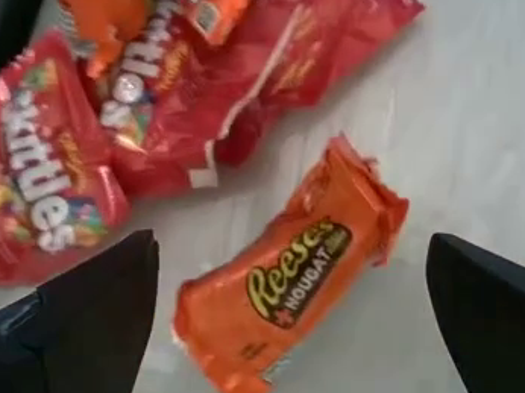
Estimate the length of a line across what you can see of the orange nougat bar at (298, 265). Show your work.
True span ≈ 7.2 cm
Opposite edges: (197, 366), (383, 183)
Span in pixels = √((383 − 197)² + (366 − 183)²) = 261 px
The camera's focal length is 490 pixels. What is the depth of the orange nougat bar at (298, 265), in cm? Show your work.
Depth = focal length × true span / span in pixels = 490 × 7.2 / 261 = 13.5 cm
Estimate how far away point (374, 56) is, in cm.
16.0
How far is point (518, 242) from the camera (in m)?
0.137
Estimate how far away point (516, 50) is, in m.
0.151
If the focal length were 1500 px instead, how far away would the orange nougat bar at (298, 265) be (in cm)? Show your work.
Depth = focal length × true span / span in pixels = 1500 × 7.2 / 261 = 41.4 cm
